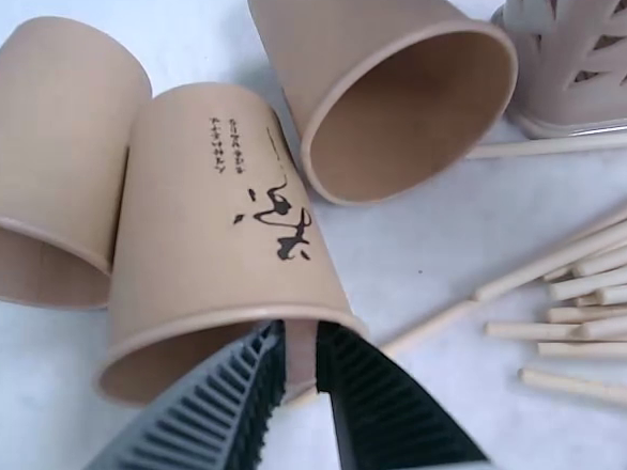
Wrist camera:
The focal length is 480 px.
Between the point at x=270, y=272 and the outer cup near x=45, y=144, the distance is 3.2 inches.
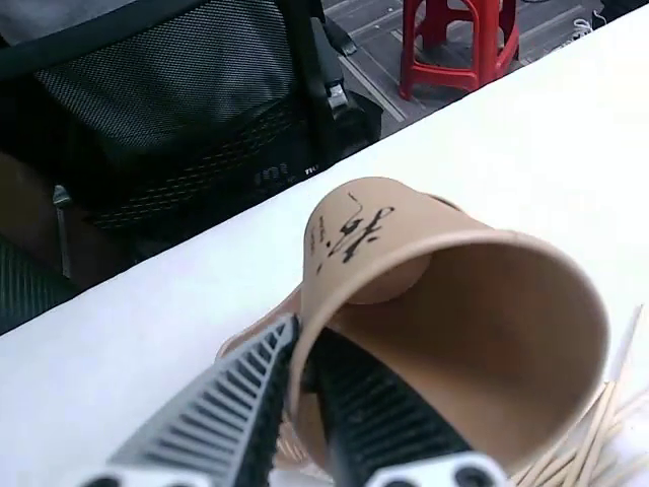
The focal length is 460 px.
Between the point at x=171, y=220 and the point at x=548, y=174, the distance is 22.7 inches.
